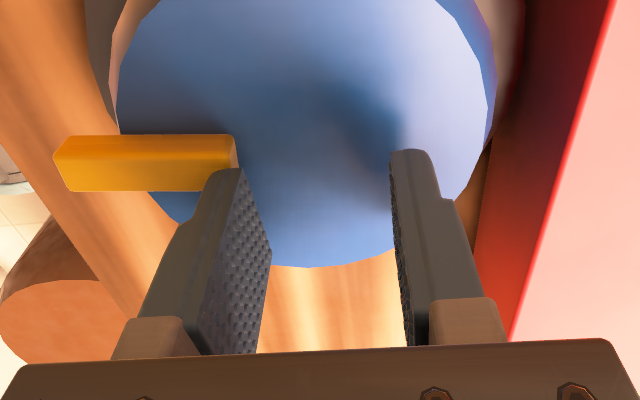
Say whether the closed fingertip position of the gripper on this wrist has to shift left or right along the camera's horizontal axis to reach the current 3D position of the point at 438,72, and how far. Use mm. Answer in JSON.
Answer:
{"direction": "right", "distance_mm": 30}

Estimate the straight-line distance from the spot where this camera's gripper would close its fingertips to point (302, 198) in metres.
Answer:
0.015

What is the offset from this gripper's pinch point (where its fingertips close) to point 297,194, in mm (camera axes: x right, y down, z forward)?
(-9, -4, 11)

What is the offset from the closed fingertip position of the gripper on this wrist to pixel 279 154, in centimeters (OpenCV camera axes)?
(-1.4, -1.6, 0.1)

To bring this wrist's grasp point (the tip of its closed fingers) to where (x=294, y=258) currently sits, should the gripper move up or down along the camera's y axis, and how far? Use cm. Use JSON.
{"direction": "down", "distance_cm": 2.0}

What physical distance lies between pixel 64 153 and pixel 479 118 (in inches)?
4.65

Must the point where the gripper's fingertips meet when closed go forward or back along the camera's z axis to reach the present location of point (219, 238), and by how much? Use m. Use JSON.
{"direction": "back", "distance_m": 0.031}

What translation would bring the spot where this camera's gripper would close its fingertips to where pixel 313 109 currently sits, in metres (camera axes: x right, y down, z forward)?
(-0.003, -0.028, -0.010)

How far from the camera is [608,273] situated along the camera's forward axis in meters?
0.169

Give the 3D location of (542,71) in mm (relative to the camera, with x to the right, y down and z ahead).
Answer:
(74, -43, 141)

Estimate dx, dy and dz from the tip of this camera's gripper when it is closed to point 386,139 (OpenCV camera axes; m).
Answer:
(0.019, -0.021, -0.003)

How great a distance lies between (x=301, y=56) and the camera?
0.112 m

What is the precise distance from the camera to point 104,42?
146 millimetres

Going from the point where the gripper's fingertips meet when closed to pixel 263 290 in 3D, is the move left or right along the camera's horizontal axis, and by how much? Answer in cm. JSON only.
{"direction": "left", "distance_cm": 1.9}

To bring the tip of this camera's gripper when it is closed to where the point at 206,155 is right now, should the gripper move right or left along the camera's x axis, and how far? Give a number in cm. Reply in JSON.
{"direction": "left", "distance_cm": 3.3}

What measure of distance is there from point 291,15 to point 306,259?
0.295 feet

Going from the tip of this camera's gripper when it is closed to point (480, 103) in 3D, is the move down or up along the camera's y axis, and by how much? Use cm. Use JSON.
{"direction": "up", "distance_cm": 3.0}

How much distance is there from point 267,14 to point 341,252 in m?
0.089

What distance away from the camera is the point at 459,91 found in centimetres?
11.8

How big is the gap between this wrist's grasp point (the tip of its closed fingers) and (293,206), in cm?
1.8
